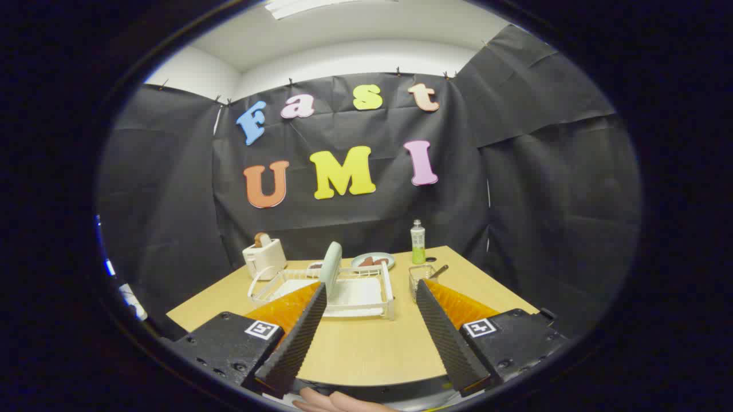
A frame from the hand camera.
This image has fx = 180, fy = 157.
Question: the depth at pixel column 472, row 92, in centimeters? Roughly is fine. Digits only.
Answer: 84

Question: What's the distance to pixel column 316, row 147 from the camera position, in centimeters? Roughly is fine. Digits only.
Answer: 98

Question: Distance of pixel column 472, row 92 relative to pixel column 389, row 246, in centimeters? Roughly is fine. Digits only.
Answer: 130

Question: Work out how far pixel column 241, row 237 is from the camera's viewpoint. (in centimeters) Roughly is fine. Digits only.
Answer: 94

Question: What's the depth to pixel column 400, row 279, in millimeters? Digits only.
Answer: 600

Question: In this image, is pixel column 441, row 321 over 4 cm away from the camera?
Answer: Yes

